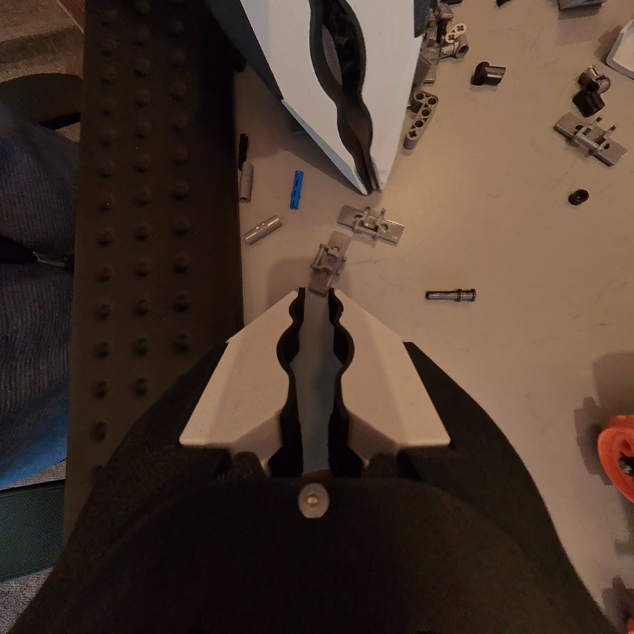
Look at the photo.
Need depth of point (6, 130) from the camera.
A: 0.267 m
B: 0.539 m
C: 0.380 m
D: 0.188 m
D
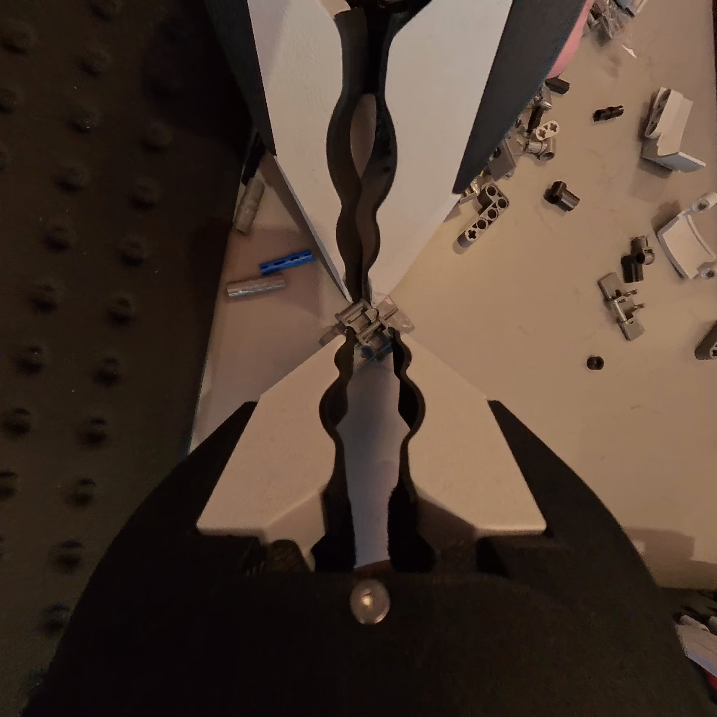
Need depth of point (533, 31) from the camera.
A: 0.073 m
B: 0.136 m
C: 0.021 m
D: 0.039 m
A
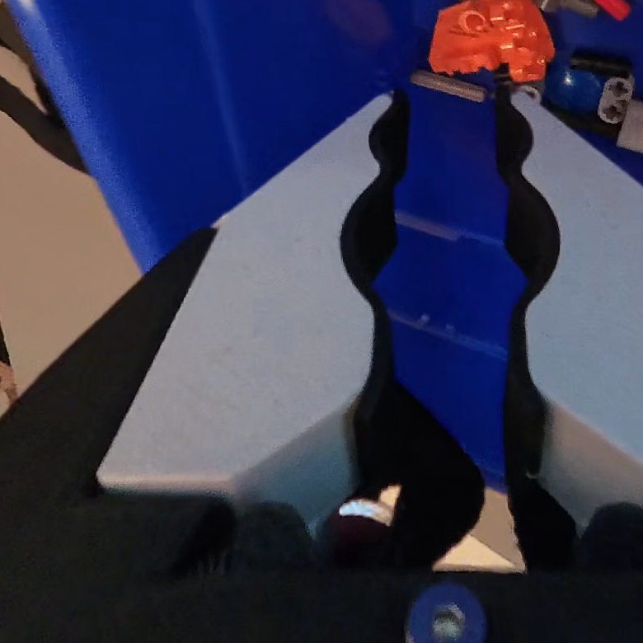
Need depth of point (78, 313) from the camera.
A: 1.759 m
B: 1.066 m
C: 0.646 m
C
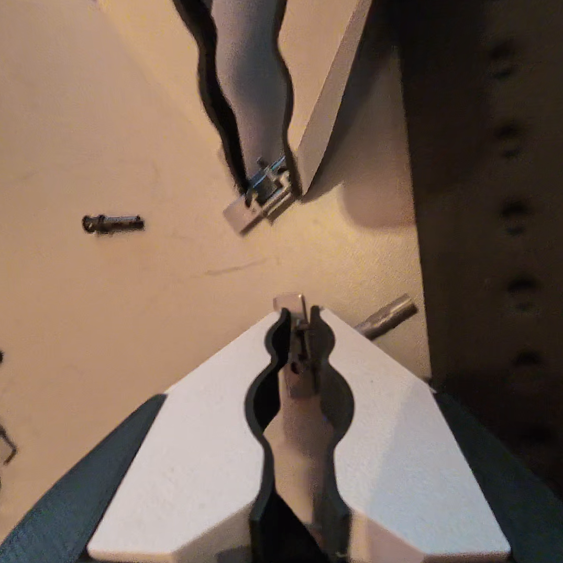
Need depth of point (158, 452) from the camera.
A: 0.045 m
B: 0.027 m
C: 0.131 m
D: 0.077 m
D
